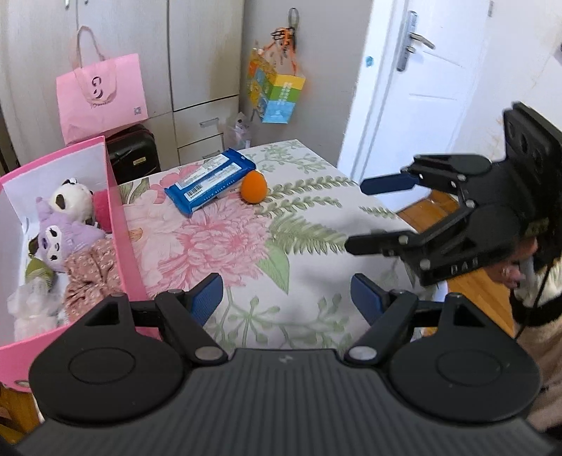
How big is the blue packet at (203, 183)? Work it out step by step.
Actual size ≈ 13.0 cm
Edges: (174, 204), (244, 155)
Size in the image = √((244 − 174)² + (204 − 155)²) = 85 px
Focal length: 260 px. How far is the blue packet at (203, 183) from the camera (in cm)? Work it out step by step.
Distance from the camera = focal length × actual size ÷ size in the image = 260 × 13.0 ÷ 85 = 39.8 cm
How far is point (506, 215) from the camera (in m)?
0.138
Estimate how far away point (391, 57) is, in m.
0.651
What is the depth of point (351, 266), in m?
0.328
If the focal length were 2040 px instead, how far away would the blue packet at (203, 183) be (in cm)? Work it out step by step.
Distance from the camera = focal length × actual size ÷ size in the image = 2040 × 13.0 ÷ 85 = 312.0 cm
